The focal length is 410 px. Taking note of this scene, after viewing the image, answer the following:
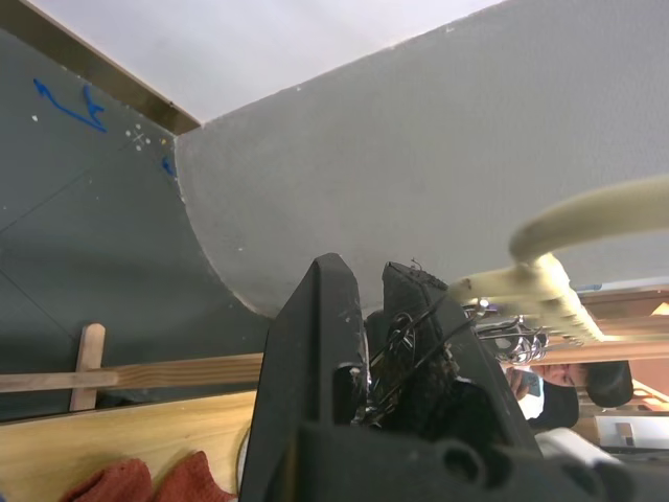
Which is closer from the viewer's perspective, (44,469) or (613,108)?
(44,469)

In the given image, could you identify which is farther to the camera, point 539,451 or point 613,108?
point 613,108

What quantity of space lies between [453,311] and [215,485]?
28.3cm

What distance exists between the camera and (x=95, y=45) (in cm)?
90.5

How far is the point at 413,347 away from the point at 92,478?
9.57 inches

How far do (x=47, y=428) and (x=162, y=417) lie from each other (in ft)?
0.232

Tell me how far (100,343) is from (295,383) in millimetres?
983

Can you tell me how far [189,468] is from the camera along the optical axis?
0.907 feet

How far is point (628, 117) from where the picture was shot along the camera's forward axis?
61.1cm

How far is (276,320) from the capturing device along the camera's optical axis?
0.081 m

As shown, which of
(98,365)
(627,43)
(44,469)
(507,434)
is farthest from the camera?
(98,365)

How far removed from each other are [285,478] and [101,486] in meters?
0.237

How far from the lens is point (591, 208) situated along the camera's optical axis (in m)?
0.078

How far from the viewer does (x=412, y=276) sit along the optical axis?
3.67 inches

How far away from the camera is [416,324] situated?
79 mm

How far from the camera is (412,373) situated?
0.074m

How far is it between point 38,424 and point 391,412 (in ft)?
0.778

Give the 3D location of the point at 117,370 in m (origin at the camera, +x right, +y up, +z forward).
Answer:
(-0.428, -0.230, 0.807)

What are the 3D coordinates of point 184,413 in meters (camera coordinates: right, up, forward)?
(-0.108, -0.115, 0.296)

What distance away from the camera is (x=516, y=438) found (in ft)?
0.215

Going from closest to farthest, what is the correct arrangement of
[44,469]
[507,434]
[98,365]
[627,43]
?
[507,434] < [44,469] < [627,43] < [98,365]

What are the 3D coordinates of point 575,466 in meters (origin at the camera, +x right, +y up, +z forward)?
(0.034, -0.029, 0.056)

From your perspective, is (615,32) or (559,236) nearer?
(559,236)
